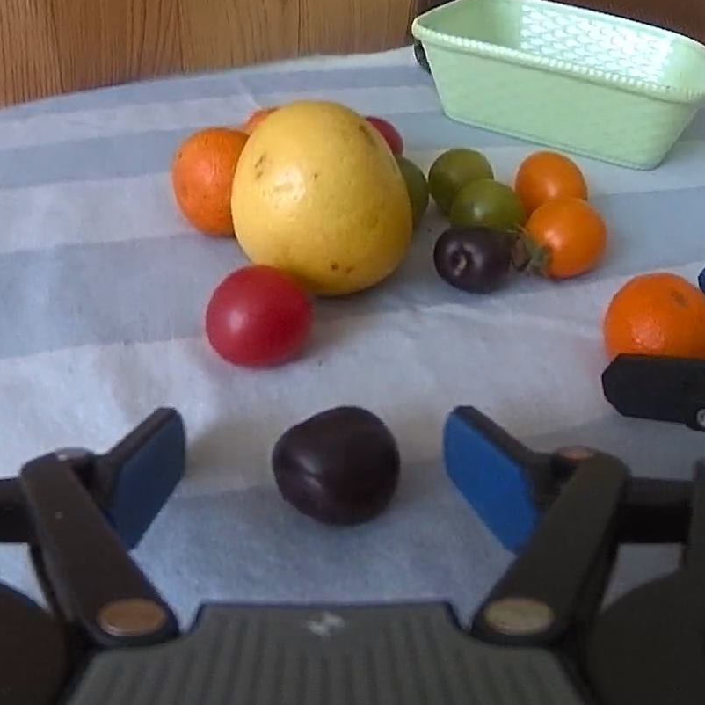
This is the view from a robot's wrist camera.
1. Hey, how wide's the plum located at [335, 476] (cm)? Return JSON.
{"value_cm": 2.9}
